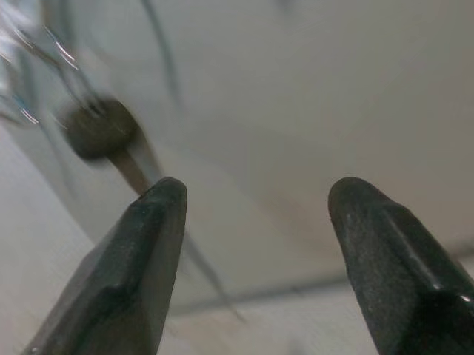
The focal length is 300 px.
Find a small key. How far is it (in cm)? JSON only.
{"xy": [98, 133], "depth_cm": 14.5}
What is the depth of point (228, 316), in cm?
17.5
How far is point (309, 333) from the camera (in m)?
0.151
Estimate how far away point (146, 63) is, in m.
0.120
